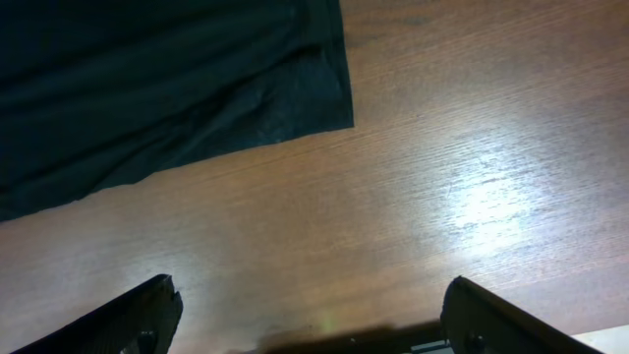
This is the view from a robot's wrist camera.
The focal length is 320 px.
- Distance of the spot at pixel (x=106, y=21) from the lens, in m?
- That's 0.255 metres.
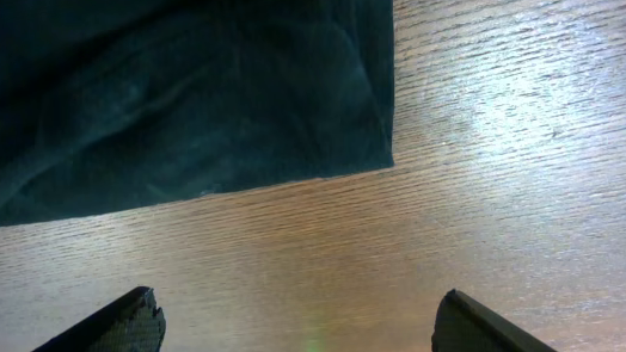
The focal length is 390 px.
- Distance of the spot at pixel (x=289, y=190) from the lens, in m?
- That's 0.151 metres.
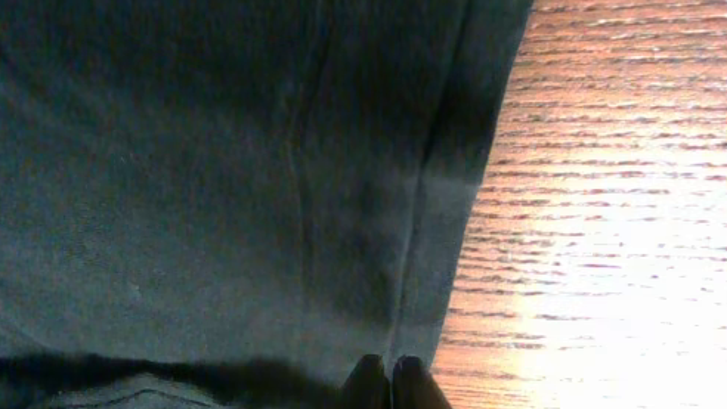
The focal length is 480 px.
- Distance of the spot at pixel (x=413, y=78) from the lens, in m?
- That's 0.083 metres.
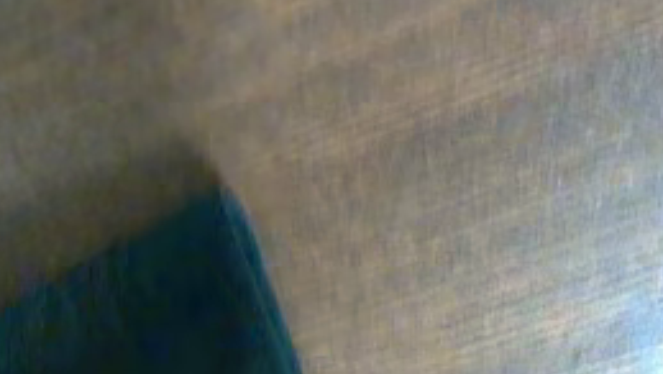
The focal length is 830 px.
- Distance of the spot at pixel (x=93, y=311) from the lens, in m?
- That's 0.148 metres.
